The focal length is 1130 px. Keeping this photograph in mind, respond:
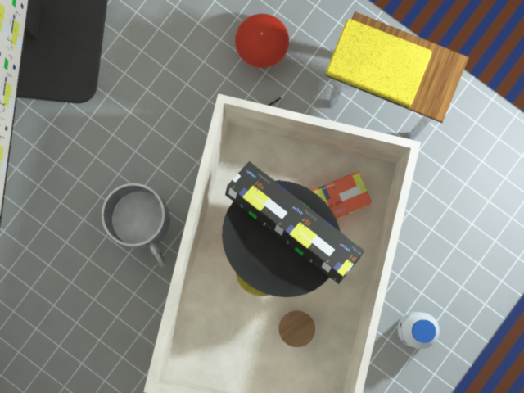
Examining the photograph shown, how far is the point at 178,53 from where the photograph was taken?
5.217 ft

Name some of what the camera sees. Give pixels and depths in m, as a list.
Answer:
- bottle (418, 330): 1.454 m
- cylinder (296, 328): 1.531 m

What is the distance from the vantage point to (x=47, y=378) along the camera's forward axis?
155.0 cm

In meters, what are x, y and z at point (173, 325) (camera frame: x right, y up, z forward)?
(-0.115, -0.169, 1.475)

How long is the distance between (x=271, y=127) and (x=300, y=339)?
11.40 inches

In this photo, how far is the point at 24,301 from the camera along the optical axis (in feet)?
5.12

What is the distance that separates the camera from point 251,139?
1.57 meters

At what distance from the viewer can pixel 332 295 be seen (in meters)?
1.55

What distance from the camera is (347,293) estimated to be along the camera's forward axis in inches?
61.21

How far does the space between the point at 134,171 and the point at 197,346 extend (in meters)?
0.26

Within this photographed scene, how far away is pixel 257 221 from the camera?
1.46m

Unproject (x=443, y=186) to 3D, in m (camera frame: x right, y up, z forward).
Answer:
(0.253, 0.014, 1.571)

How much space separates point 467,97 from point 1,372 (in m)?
0.75

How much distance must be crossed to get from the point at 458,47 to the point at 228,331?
1.16m

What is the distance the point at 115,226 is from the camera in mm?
1564

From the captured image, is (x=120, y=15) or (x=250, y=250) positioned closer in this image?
(x=250, y=250)

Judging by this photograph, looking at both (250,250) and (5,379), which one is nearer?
(250,250)
